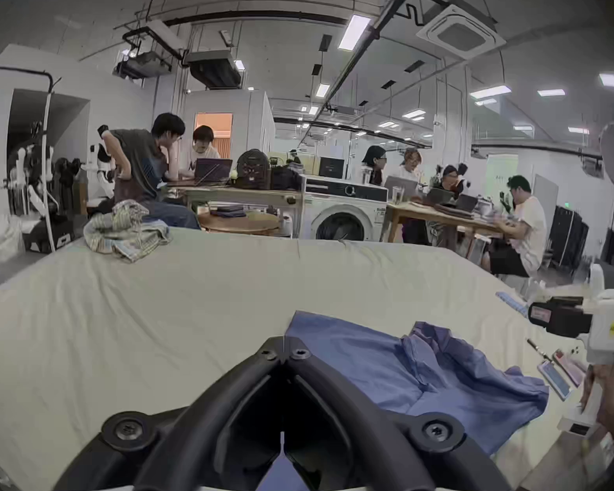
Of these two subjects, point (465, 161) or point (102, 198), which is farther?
point (465, 161)

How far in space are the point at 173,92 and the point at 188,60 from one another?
116.7 centimetres

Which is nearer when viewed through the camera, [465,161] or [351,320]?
[351,320]

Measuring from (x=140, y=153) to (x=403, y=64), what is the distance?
26.622 ft

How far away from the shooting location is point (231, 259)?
0.74 metres

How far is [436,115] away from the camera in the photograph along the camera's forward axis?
539.4 cm

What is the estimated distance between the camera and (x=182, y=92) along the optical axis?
4490 mm

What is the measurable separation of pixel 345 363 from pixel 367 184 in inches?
51.82

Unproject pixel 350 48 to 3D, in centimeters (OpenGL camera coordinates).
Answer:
(94.2, 365.4, -306.4)

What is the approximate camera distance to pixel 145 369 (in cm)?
26.4

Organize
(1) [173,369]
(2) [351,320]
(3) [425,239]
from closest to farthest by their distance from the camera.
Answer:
1. (1) [173,369]
2. (2) [351,320]
3. (3) [425,239]

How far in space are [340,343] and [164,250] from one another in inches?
26.40

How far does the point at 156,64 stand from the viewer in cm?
319.1

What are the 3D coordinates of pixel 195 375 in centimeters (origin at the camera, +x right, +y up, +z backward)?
(-17.4, -21.4, -28.9)

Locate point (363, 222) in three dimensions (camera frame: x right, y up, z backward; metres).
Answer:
(0.391, 0.158, -1.516)

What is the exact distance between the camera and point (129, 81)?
321.0cm

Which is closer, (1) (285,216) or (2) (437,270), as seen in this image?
(2) (437,270)

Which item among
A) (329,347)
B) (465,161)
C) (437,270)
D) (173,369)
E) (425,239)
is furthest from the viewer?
(465,161)

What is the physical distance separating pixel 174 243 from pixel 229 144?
18.615 ft

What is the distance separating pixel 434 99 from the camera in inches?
207.55

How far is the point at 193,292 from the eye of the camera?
0.51 m

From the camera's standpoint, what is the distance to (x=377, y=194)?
1.45 meters

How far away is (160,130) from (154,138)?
0.08 meters
